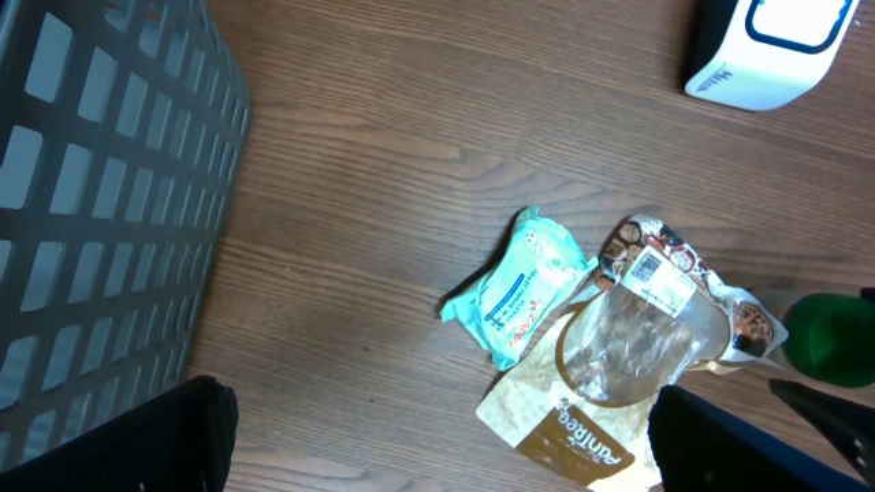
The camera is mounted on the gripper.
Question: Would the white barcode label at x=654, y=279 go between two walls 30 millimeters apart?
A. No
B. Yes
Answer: A.

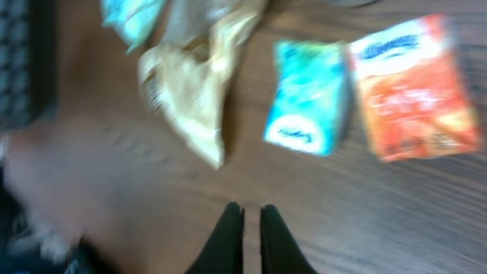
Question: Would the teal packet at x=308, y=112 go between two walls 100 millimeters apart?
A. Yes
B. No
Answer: A.

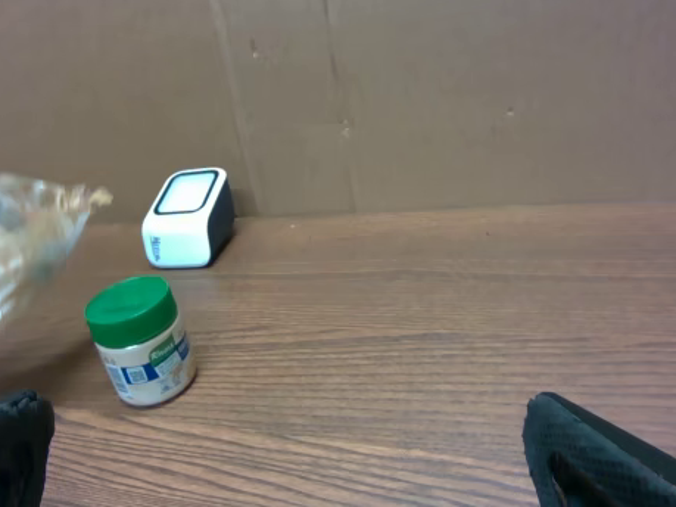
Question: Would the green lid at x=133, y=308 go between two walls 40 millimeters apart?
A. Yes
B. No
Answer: B.

